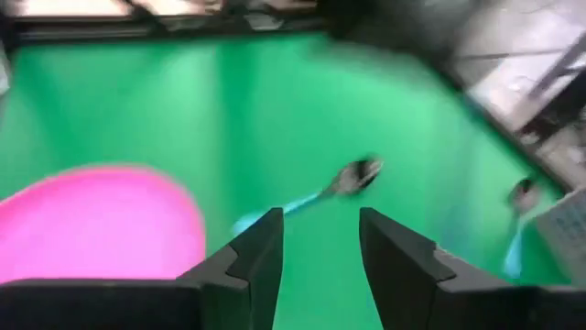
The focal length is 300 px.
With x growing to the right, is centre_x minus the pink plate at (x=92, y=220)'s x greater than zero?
yes
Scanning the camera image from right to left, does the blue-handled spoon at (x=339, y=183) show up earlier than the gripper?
yes
